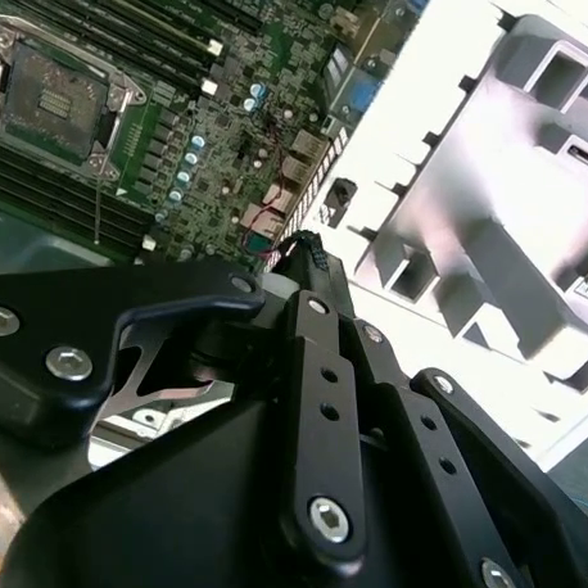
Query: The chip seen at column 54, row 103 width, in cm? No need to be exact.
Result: 6
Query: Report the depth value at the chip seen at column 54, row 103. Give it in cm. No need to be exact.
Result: 32
